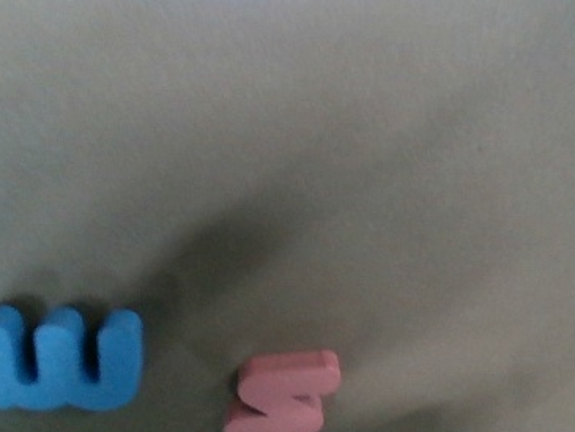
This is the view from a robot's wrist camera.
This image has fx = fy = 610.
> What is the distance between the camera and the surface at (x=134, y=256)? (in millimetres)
144 millimetres
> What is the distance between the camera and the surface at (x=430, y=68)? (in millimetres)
129 millimetres
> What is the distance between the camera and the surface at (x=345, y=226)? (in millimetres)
143 millimetres
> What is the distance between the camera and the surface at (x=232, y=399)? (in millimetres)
161 millimetres
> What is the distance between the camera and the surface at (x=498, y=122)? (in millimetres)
134 millimetres
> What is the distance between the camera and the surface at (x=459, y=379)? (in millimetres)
162 millimetres
